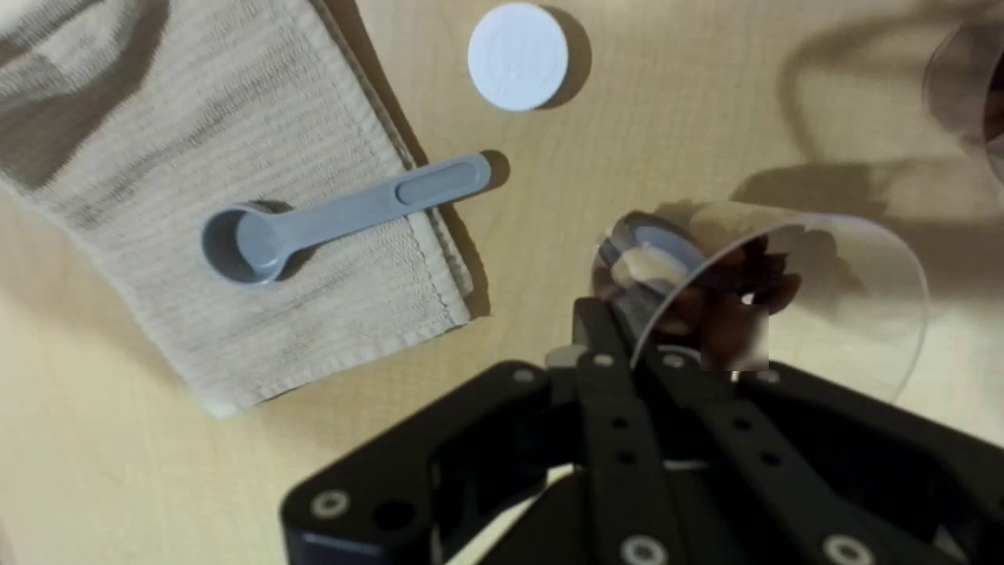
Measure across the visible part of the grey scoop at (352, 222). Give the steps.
Real size ~ 13.2 cm
Edge pixels: (204, 254), (460, 199)
Apparent size = sqrt((460 - 204)**2 + (254 - 199)**2) = 262 px
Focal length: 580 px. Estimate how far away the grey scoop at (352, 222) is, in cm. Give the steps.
Distance from the camera = focal length * real size / apparent size = 580 * 13.2 / 262 = 29.2 cm
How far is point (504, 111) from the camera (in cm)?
27.6
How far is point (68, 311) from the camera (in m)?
0.357
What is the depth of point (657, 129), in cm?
27.2
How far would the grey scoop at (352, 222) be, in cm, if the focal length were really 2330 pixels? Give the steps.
Distance from the camera = focal length * real size / apparent size = 2330 * 13.2 / 262 = 117.4 cm
